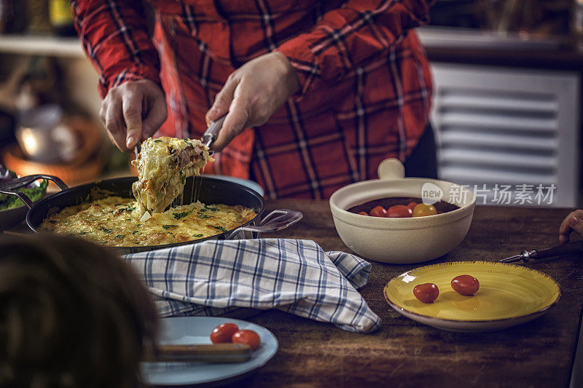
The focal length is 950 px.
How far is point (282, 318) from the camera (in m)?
1.132
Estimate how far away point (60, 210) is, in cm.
140.0
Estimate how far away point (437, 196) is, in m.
1.348
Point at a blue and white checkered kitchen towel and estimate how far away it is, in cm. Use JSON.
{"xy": [260, 280], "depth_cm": 113.9}
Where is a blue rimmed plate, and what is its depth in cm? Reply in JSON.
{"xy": [202, 335], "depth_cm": 105.2}
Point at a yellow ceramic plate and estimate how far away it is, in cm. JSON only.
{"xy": [479, 308], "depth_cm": 110.7}
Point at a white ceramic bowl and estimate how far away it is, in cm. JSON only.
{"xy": [401, 230], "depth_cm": 122.8}
